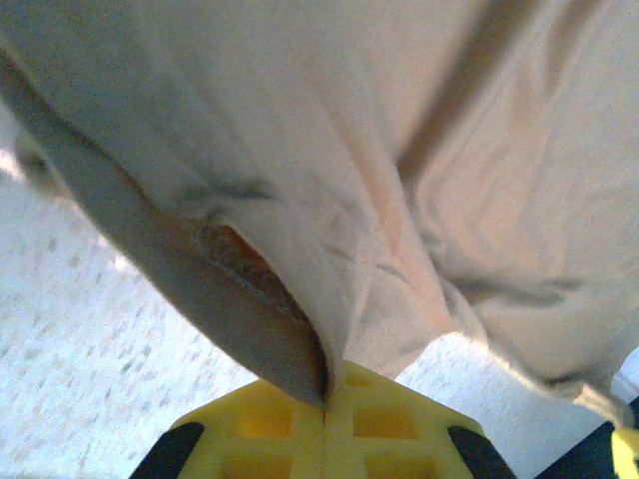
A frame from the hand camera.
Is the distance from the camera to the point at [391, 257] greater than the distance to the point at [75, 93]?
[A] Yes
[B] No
[A] Yes
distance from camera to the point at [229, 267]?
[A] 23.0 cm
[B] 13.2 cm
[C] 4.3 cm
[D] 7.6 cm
[B] 13.2 cm
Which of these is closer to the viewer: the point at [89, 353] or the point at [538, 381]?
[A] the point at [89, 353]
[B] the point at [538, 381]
[A] the point at [89, 353]
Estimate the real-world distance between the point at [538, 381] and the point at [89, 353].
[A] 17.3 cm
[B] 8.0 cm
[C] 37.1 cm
[C] 37.1 cm
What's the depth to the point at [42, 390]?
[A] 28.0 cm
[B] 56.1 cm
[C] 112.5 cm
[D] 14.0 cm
[D] 14.0 cm
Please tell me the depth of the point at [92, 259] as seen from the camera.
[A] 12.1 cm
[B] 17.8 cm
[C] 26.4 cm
[A] 12.1 cm
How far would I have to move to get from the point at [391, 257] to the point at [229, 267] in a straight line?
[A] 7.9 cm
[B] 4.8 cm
[A] 7.9 cm
